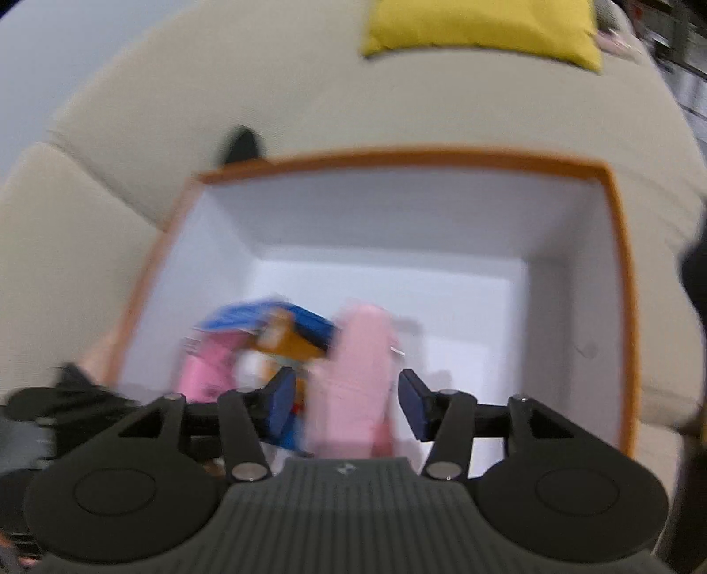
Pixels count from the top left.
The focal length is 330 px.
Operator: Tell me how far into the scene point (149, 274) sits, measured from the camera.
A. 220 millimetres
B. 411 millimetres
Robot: A
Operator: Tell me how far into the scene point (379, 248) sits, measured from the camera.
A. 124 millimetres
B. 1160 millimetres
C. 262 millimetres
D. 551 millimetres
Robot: C
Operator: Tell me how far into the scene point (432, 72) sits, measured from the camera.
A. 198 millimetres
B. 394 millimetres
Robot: B
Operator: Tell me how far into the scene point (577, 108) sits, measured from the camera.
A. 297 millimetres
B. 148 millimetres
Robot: A
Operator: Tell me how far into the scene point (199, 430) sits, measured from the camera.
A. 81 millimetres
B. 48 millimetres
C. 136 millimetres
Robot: A
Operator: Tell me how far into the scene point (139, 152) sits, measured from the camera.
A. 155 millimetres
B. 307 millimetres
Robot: B
